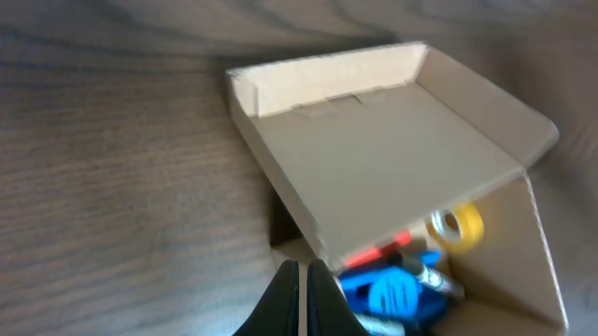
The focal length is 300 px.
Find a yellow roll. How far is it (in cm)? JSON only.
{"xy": [455, 227], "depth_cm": 29.5}
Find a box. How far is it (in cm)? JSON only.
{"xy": [389, 138], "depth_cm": 23.9}
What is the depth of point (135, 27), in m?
0.221
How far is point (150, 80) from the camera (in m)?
0.222
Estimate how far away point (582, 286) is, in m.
0.444
